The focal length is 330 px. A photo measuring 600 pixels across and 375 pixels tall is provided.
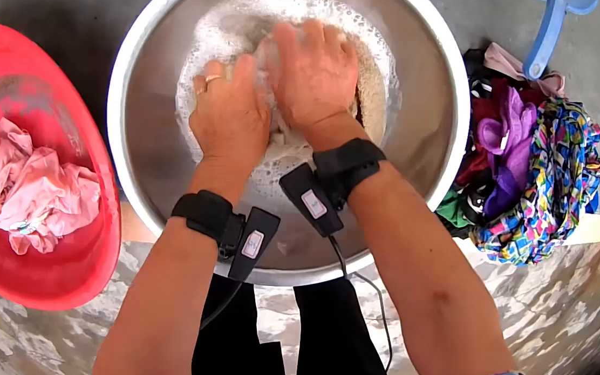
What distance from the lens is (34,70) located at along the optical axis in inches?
8.44

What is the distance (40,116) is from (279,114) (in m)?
0.290

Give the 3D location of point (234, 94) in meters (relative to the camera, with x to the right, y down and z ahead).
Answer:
(-0.060, -0.086, 0.294)

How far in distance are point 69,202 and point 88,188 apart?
3.4 centimetres

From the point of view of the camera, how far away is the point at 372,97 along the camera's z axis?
339 mm

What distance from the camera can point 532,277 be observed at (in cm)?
134.7

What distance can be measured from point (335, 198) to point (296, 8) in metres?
0.192

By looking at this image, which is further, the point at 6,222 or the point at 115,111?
the point at 6,222

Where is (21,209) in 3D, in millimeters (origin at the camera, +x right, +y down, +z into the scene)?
(-337, 28, 297)

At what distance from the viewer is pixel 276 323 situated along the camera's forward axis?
3.868 feet

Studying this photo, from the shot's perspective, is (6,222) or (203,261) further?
(6,222)

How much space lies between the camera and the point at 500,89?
0.344m

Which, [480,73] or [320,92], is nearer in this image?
[320,92]

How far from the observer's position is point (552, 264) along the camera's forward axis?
133.8 centimetres

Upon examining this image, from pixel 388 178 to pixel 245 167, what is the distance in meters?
0.128

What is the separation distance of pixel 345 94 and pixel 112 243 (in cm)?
28.3

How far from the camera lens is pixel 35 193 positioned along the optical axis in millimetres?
305

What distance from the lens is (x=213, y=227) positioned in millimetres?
272

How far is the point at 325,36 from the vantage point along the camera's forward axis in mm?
304

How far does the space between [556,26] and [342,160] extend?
12.28 inches

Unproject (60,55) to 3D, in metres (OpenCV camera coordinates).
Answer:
(-0.287, -0.159, 0.300)
